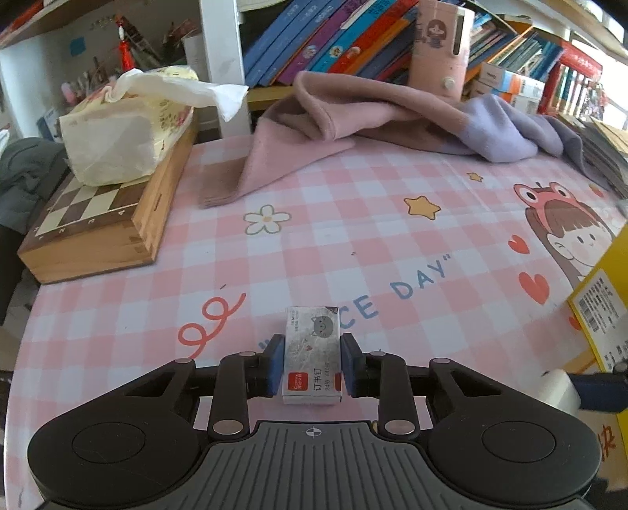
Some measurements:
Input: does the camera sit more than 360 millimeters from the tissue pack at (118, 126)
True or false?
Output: false
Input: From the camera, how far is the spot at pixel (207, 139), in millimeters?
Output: About 367 millimeters from the camera.
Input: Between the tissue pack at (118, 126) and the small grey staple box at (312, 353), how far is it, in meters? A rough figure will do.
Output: They're about 0.21 meters apart.
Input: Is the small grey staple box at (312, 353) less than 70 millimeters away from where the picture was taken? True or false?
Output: false
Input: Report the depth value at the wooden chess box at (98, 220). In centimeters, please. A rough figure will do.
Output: Around 18 centimeters.
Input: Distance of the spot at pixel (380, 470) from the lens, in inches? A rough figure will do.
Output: Estimated at 2 inches.
